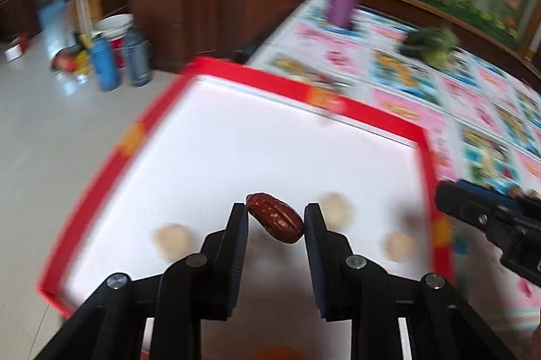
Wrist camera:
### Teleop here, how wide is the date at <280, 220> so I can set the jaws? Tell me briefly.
About 15 mm.

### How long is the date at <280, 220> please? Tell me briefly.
It's about 30 mm long.

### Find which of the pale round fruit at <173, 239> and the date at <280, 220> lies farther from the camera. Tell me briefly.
I'd go with the pale round fruit.

